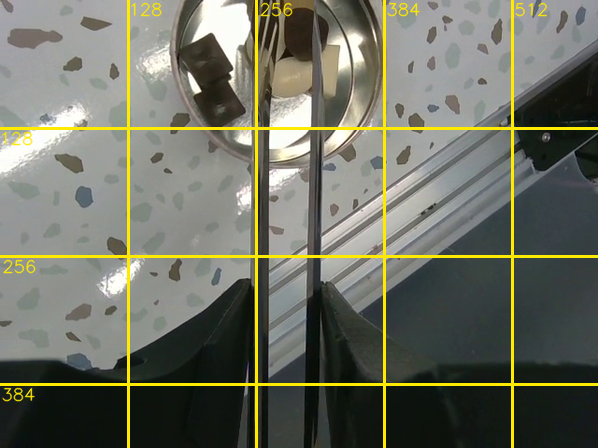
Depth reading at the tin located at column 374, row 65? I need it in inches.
10.2
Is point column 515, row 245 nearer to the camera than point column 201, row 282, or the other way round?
point column 201, row 282
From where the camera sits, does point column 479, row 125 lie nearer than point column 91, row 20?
no
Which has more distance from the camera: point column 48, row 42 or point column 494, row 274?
point column 494, row 274
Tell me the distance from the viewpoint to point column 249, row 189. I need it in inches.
11.8
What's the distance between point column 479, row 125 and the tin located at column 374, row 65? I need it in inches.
5.8
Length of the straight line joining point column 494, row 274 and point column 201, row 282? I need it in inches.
11.9
